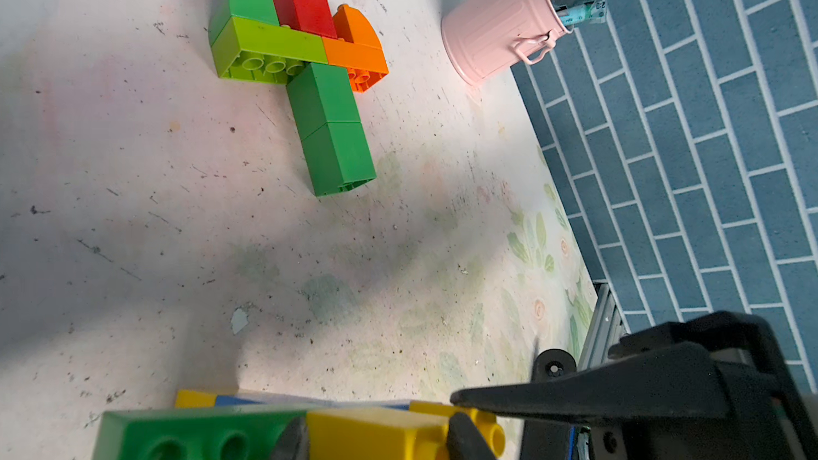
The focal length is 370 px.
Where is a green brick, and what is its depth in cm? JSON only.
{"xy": [336, 151], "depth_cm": 23.9}
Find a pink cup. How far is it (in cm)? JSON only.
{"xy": [505, 26], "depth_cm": 40.2}
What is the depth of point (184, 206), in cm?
19.7
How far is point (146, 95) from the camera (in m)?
0.196
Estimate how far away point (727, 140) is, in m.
0.514
